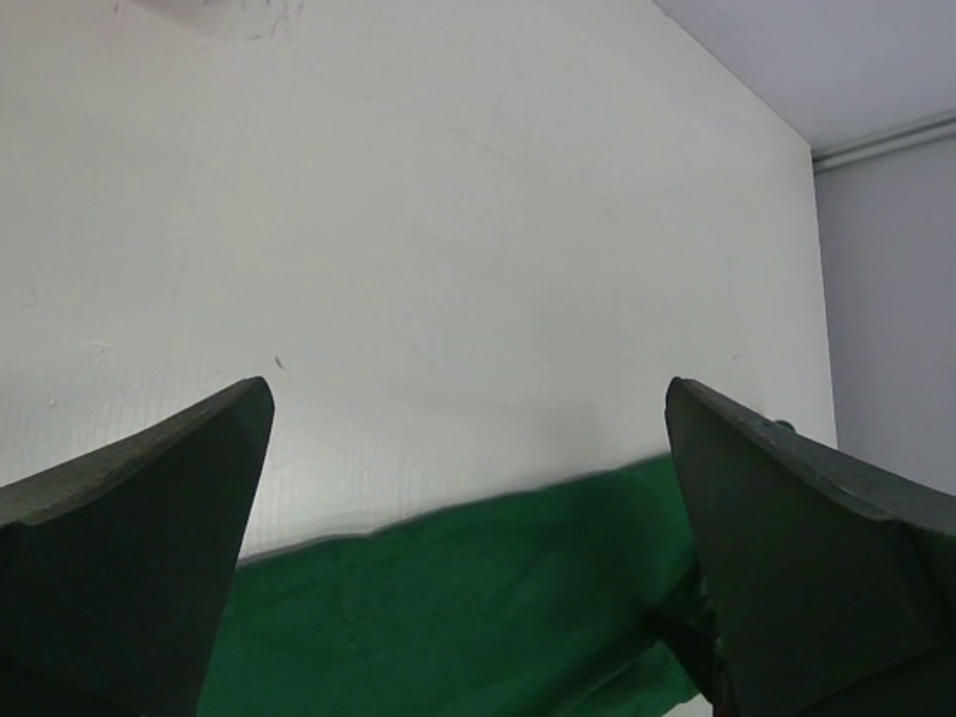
How far in front of the end effector tip, along its axis, is the green cloth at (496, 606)? [m] Return JSON.
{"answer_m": 0.040}
